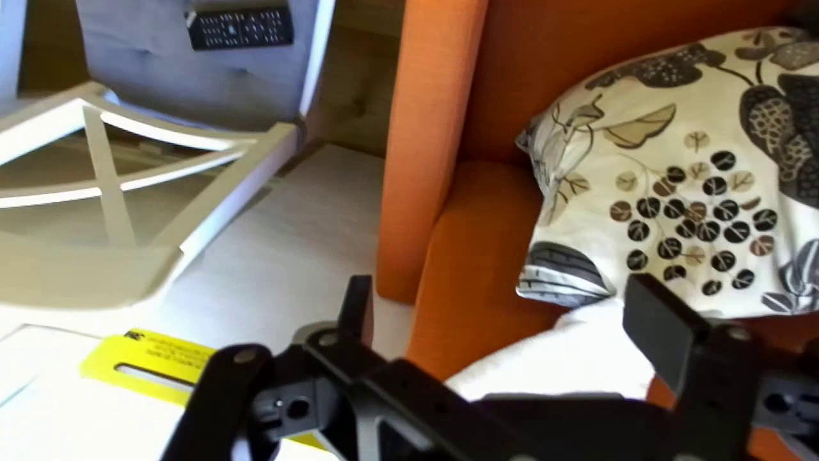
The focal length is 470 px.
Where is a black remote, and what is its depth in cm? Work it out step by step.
Pixel: (244, 29)
Edge pixels: (188, 32), (292, 24)
Span in pixels = sqrt((292 - 188)**2 + (32 - 24)**2) = 104 px
Physical span ~ 15.9 cm
Distance = focal length * physical span / span in pixels = 470 * 15.9 / 104 = 71.9 cm
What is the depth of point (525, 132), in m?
0.727
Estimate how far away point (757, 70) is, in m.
0.472
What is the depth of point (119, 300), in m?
0.419
